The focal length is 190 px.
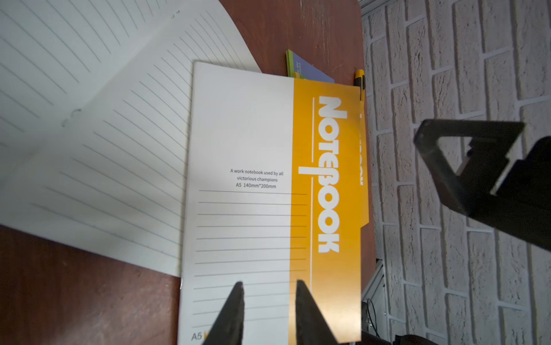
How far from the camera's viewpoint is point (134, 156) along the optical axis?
12.1 cm

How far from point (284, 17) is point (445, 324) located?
762mm

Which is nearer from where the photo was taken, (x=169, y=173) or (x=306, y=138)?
(x=169, y=173)

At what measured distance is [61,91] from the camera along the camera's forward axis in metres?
0.098

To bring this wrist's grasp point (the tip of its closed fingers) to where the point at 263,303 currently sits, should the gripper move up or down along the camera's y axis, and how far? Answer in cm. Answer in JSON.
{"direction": "down", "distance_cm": 4.5}

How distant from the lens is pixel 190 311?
139 millimetres

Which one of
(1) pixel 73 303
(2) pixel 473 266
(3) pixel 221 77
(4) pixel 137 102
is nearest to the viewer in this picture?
(1) pixel 73 303

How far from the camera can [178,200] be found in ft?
0.462

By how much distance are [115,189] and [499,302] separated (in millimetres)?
748

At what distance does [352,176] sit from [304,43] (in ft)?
0.724

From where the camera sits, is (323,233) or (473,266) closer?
(323,233)

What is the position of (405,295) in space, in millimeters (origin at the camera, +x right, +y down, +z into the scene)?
(397, 323, 566)

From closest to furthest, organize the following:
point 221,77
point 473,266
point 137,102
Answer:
1. point 137,102
2. point 221,77
3. point 473,266

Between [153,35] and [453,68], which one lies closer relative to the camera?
[153,35]

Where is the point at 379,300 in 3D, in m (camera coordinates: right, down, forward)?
(0.301, 0.318, 0.534)

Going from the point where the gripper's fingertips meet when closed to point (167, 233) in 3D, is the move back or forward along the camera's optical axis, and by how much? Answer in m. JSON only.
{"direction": "forward", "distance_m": 0.039}

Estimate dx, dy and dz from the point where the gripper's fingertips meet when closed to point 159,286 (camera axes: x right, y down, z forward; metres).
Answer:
(-0.075, 0.018, 0.035)

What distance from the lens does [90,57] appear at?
0.347 feet

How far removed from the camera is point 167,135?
136 millimetres

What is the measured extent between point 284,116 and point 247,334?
0.565 feet

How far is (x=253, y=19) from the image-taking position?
0.212m

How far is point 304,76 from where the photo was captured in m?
0.272

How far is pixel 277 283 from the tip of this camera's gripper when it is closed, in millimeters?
74

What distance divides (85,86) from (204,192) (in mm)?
87

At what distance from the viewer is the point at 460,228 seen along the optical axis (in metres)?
0.477

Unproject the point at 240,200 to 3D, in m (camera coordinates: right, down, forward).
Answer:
(-0.025, 0.017, 0.158)

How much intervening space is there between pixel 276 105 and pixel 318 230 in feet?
0.366
